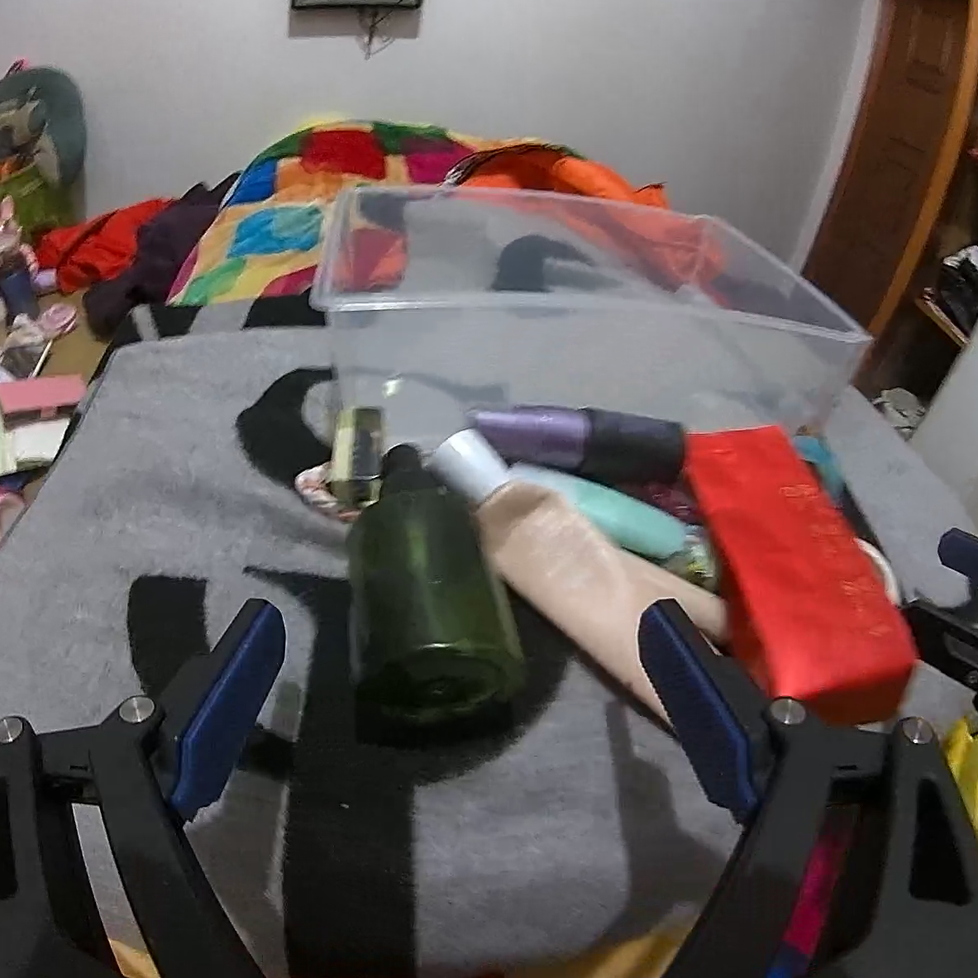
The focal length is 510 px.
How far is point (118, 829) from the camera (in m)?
0.040
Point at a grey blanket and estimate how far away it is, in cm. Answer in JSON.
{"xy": [560, 837], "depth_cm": 10.3}
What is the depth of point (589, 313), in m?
0.168
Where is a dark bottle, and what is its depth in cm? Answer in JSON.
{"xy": [436, 650], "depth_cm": 10.3}
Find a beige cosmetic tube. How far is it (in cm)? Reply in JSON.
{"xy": [583, 583], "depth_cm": 15.0}
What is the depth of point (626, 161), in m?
1.622
